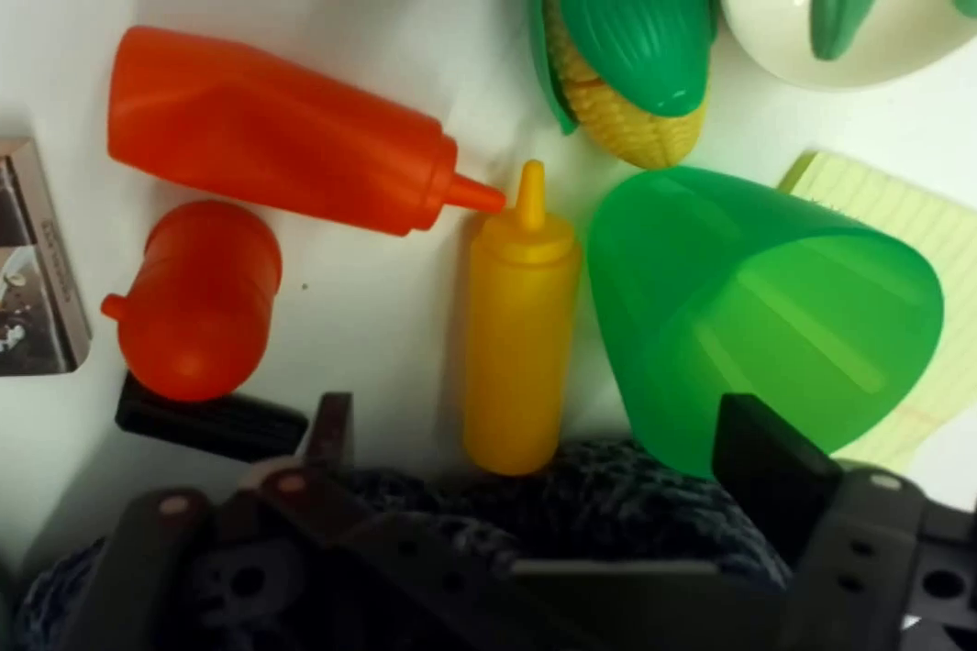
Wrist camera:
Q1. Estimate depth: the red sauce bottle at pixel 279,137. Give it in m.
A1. The red sauce bottle at pixel 279,137 sits about 0.173 metres away.

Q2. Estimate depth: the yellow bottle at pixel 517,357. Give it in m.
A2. The yellow bottle at pixel 517,357 sits about 0.225 metres away.

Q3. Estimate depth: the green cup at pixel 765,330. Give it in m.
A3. The green cup at pixel 765,330 sits about 0.206 metres away.

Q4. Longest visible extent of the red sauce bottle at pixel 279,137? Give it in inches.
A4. 4.1 inches end to end.

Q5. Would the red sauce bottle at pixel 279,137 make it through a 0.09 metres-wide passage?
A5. yes

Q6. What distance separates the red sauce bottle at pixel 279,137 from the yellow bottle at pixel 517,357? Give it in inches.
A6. 4.2 inches

